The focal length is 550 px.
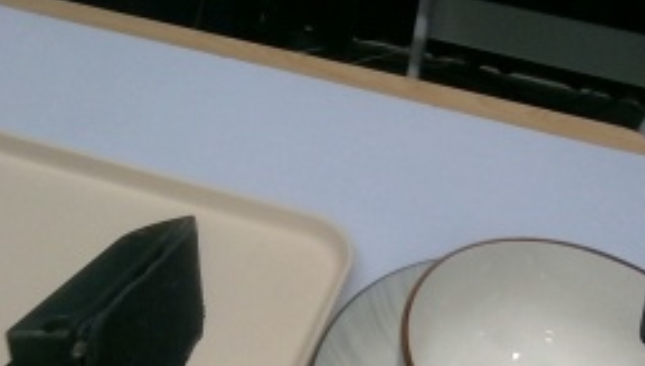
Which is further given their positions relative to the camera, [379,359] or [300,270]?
[300,270]

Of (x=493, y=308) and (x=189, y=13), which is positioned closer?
(x=493, y=308)

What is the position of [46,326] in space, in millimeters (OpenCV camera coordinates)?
(-31, 16, 63)

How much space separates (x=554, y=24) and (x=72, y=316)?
5.800ft

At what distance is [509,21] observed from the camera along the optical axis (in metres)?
1.66

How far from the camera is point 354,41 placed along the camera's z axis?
2183 millimetres

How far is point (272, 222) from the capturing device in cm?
31.7

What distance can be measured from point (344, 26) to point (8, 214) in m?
1.95

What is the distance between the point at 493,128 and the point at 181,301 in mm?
408

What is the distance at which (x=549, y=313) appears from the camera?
206 millimetres

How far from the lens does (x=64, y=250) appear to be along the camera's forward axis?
0.29m

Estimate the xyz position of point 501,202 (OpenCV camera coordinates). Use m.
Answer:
(0.120, 0.013, 0.362)

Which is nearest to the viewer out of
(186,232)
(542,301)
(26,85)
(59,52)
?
(186,232)

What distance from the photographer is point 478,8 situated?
168.7cm

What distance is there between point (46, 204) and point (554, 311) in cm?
27.3

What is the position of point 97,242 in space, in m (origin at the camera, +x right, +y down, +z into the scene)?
(-0.117, 0.032, 0.298)

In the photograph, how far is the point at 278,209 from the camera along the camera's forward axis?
31.6cm

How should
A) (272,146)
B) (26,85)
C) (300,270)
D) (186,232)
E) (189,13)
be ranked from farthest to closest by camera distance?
(189,13) → (26,85) → (272,146) → (300,270) → (186,232)

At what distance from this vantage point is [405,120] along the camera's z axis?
450 millimetres

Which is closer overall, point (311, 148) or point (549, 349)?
point (549, 349)

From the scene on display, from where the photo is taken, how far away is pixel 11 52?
496 mm

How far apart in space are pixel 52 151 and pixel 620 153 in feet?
1.36

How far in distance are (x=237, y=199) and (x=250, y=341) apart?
0.318 feet
